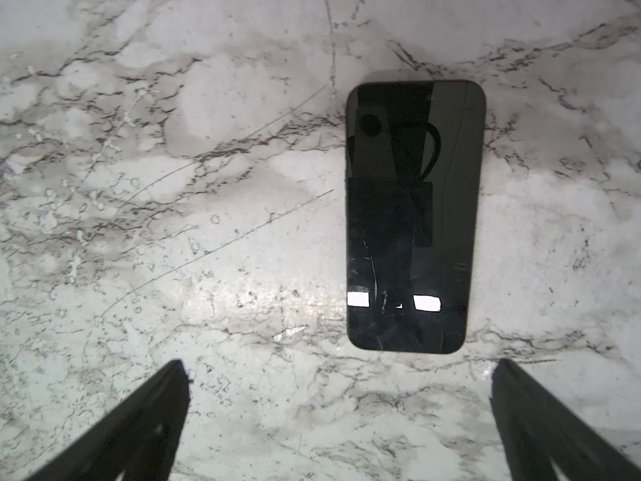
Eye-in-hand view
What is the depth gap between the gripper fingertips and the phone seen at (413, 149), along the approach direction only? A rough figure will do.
The phone seen at (413, 149): 0.09 meters.
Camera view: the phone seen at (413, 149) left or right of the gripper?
Right, no doubt.
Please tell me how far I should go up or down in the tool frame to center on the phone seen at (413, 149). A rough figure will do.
It's 0.04 meters up.
